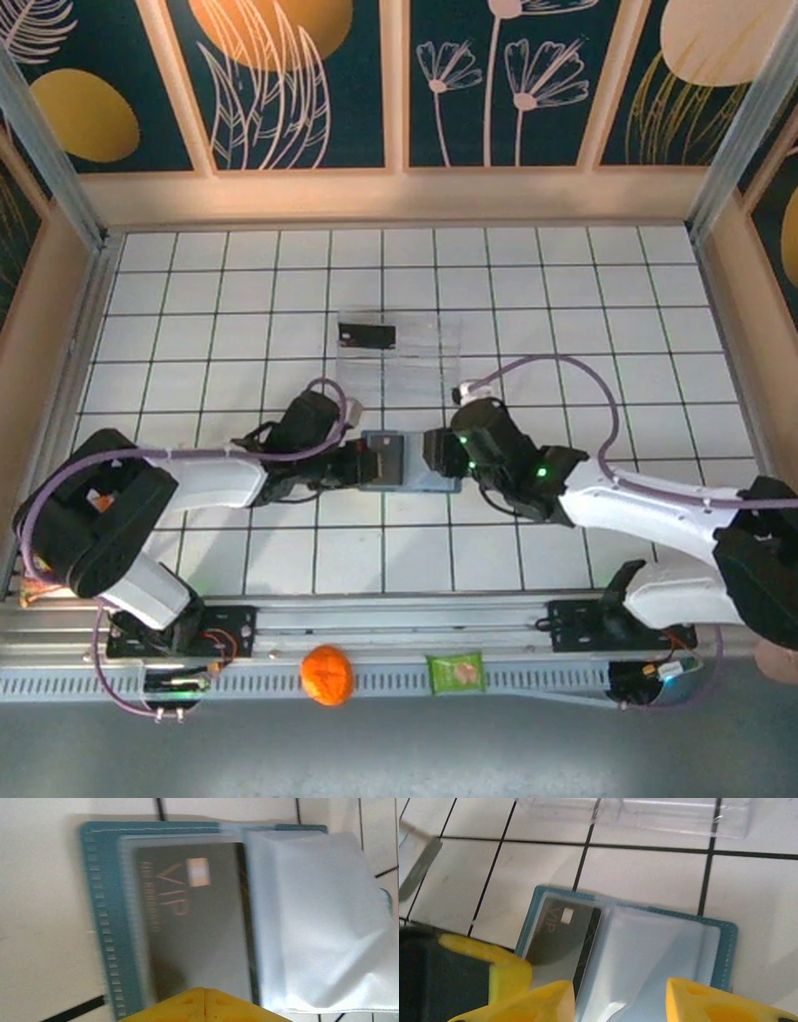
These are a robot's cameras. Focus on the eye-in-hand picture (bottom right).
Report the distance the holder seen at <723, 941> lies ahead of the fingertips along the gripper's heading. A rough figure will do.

approx. 0.06m

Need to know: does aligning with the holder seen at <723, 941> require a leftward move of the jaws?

no

